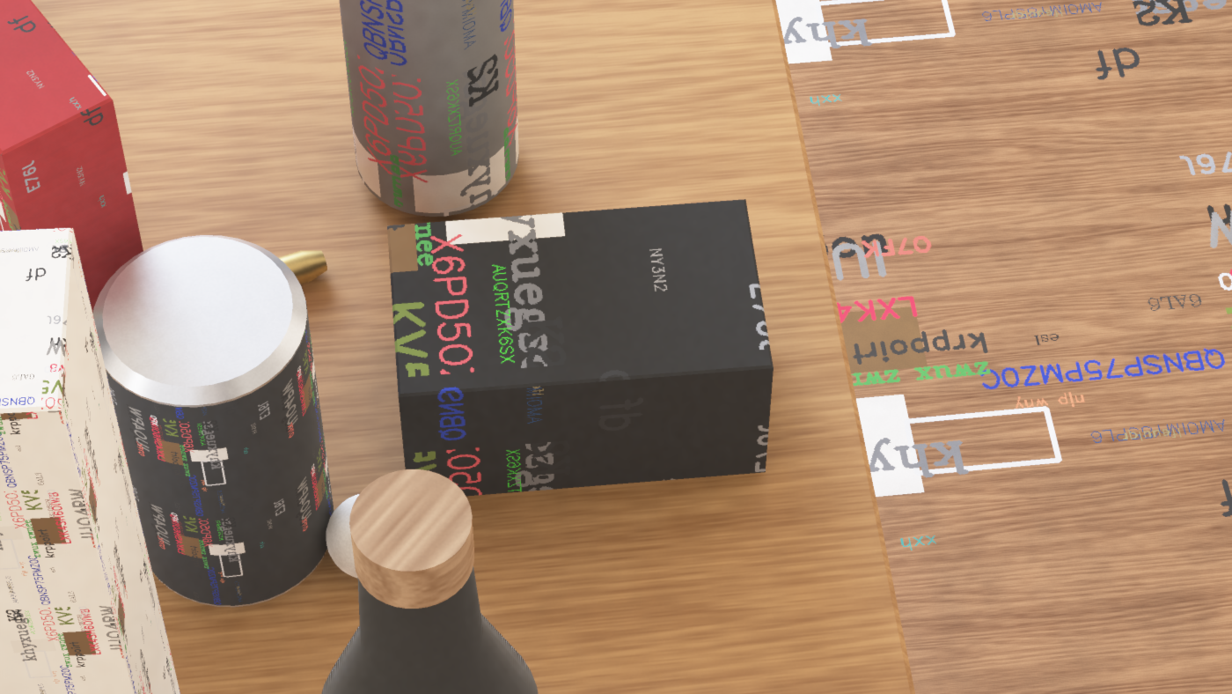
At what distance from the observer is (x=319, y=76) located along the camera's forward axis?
110.7 cm

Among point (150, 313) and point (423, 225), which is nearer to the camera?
point (150, 313)

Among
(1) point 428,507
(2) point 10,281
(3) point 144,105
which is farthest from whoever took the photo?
(3) point 144,105

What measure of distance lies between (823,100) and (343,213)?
1081 millimetres

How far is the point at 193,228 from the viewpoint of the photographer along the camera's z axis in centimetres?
106.1

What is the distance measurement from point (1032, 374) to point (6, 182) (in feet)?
3.900

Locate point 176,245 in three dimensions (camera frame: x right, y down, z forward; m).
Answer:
(-0.137, -0.032, 0.900)

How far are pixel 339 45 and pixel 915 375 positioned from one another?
908mm

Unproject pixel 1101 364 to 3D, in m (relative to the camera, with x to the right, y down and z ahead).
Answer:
(0.330, 0.012, 1.965)

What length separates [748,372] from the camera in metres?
0.948

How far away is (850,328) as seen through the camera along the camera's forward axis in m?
1.983

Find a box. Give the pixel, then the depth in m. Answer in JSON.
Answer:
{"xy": [582, 347], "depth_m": 0.952}

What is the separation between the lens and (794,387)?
1019 millimetres

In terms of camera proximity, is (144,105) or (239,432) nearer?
(239,432)

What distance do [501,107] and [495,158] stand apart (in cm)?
2.4

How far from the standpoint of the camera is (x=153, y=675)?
0.787 m

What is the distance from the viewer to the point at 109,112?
2.860ft

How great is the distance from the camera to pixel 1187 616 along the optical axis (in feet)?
6.052
